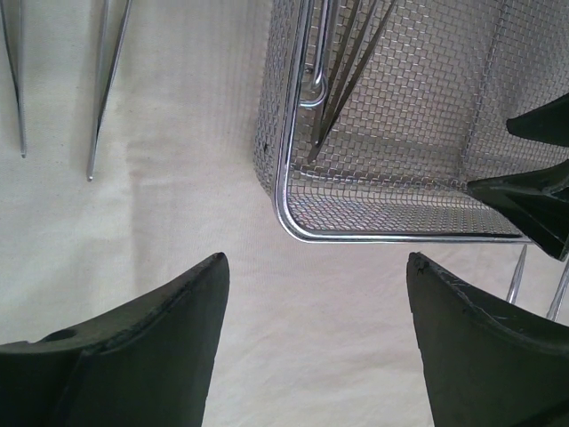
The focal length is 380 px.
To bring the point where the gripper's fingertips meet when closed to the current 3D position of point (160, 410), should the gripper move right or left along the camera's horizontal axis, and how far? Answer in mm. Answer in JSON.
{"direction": "left", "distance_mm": 41}

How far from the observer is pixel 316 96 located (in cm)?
17.4

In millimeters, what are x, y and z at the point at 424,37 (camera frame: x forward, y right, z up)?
(248, 94, 118)

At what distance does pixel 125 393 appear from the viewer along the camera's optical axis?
7.4 cm

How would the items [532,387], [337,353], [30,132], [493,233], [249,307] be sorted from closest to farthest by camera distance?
[532,387]
[30,132]
[493,233]
[249,307]
[337,353]

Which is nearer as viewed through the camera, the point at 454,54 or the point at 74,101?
the point at 74,101

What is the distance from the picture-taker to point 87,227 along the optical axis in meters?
0.221

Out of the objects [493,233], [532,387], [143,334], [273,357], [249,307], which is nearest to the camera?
[532,387]

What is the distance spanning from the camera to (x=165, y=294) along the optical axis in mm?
104

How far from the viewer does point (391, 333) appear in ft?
1.090

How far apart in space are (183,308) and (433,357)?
73mm

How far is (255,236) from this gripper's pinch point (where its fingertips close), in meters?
0.113

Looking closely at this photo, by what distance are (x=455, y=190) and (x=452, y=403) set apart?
237 mm

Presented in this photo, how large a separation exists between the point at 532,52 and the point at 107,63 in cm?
30.1

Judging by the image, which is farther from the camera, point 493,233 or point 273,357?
point 273,357

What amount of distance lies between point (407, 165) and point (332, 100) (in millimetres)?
81

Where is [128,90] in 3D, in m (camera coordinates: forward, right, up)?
(0.205, -0.080, 0.064)

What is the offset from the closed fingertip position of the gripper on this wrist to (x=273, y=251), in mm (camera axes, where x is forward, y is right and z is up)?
(117, -20, -8)

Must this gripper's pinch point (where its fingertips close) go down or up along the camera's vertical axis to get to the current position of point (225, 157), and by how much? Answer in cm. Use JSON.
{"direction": "up", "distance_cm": 5.2}

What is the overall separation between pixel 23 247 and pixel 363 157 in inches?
8.13

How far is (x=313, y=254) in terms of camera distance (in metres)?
0.278

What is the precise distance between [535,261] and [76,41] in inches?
16.60

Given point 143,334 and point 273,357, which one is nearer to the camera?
point 143,334

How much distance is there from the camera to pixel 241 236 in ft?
0.831

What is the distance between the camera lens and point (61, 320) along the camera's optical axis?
0.234 meters

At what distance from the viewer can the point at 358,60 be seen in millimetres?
237

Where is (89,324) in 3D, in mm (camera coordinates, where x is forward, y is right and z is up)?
(87, -42, -24)
